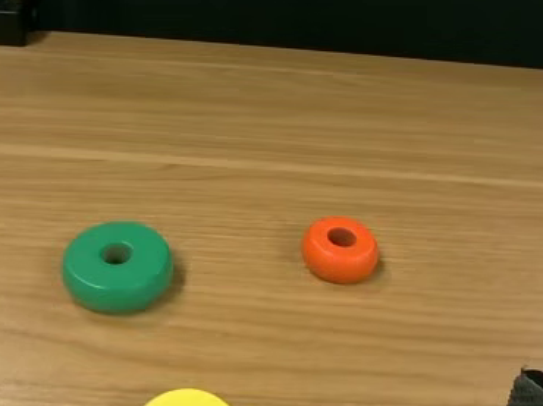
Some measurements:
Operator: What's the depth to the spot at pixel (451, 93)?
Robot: 22.1 inches
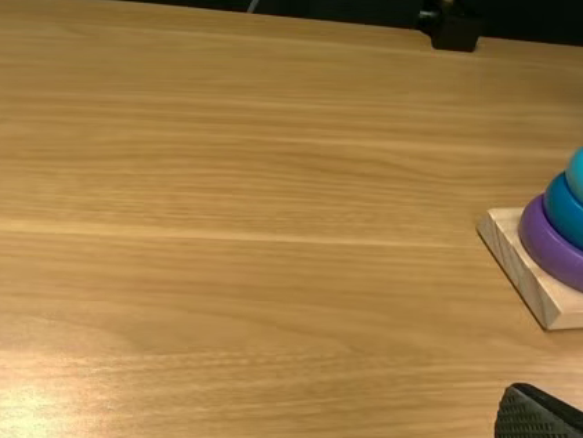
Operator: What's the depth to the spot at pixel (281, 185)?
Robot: 14.1 inches
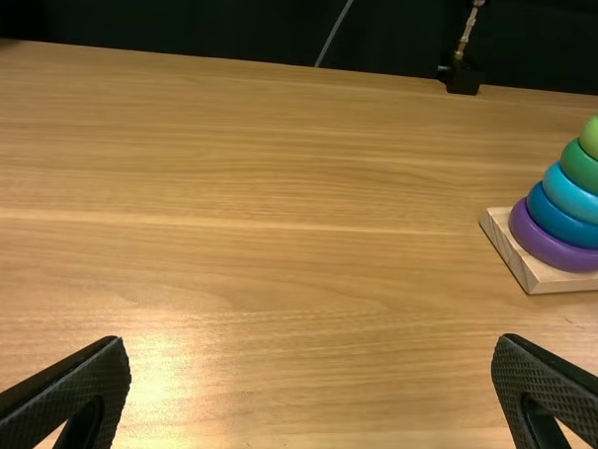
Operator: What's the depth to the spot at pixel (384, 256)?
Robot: 11.8 inches
